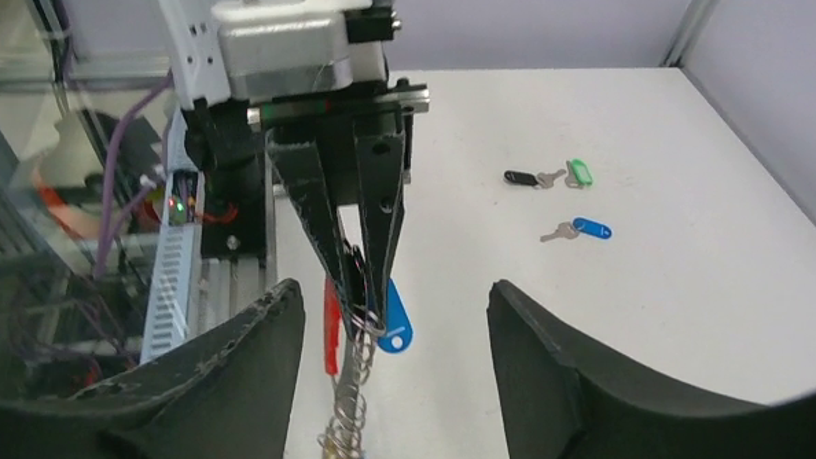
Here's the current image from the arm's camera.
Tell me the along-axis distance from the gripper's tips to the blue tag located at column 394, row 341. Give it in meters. Approximately 0.06 meters
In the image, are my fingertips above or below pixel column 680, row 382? Above
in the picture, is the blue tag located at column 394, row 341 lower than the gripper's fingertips Yes
